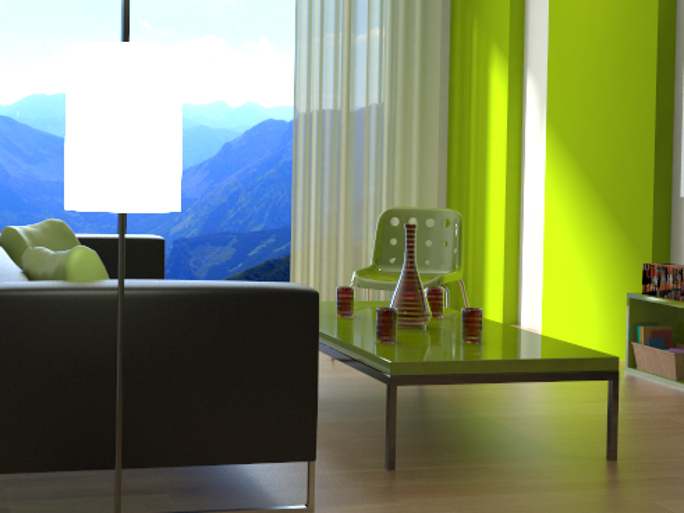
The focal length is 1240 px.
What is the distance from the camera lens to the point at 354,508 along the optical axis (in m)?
3.55

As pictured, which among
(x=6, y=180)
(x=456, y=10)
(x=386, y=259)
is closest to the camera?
(x=386, y=259)

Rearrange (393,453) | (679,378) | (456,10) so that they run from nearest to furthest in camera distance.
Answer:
(393,453), (679,378), (456,10)

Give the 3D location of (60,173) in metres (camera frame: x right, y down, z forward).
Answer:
(-3.19, -0.94, 13.78)

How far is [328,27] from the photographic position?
8.10m

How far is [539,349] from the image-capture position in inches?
171

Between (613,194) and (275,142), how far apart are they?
7.97 m

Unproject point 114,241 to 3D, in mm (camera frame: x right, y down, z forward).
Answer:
(-1030, -65, 5546)

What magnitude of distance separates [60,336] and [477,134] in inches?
207

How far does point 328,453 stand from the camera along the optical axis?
13.8 feet

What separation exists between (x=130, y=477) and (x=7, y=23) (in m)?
10.7

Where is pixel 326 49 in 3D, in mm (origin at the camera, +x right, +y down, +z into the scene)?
(-101, -1364, 8113)

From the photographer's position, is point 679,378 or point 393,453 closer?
point 393,453

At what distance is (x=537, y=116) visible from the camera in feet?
24.8

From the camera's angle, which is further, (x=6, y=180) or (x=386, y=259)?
(x=6, y=180)

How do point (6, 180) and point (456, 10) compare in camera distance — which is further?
point (6, 180)

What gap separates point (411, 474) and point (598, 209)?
312 cm

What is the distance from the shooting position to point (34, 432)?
3206 millimetres

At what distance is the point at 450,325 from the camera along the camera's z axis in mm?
4928

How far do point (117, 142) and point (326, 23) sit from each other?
17.8ft

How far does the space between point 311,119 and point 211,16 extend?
6336 mm

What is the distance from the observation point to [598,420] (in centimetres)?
493

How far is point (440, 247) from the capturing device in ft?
21.0
